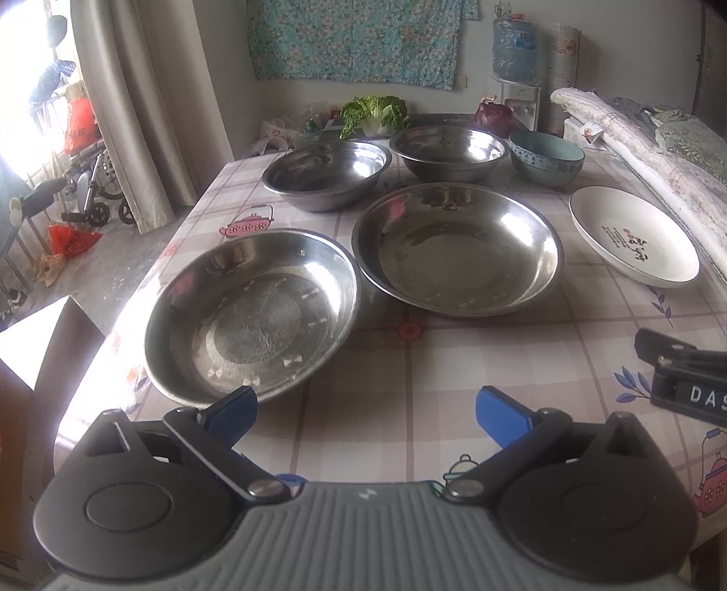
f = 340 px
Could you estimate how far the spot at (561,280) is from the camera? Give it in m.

0.289

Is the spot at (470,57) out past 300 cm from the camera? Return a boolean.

False

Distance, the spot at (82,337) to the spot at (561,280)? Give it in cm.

83.1

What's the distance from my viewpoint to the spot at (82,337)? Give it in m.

0.529

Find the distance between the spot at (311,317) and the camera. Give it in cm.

28.5

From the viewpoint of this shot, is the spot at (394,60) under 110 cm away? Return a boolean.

False

